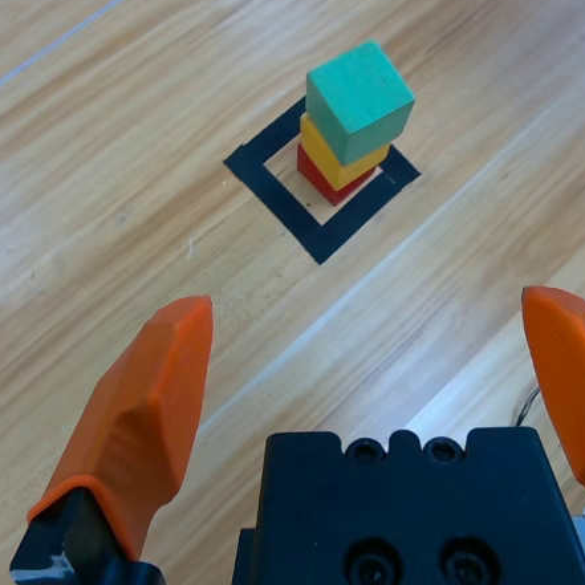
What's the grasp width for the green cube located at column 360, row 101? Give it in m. 0.052 meters
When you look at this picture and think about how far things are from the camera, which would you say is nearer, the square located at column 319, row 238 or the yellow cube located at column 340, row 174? the yellow cube
